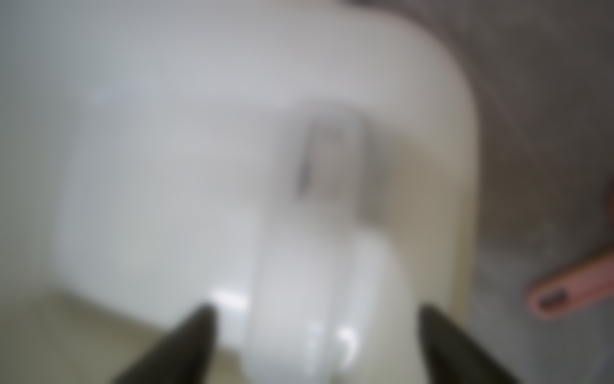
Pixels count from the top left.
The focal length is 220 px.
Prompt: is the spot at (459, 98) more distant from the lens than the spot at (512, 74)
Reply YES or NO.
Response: NO

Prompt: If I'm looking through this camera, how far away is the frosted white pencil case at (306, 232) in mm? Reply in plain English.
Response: The image puts the frosted white pencil case at (306, 232) at a depth of 173 mm.

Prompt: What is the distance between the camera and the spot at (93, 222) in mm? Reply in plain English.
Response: The spot at (93, 222) appears at a camera distance of 210 mm.

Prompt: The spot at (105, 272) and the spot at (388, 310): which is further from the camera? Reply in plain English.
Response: Of the spot at (105, 272) and the spot at (388, 310), the one sitting further away is the spot at (105, 272).

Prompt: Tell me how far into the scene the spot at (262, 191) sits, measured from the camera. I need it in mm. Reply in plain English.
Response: Measured from the camera, the spot at (262, 191) is 189 mm away.

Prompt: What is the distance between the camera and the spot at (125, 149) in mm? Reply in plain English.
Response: The scene depth at the spot at (125, 149) is 208 mm.

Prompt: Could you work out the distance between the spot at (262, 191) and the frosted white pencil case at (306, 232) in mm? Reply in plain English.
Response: The spot at (262, 191) and the frosted white pencil case at (306, 232) are 52 mm apart.

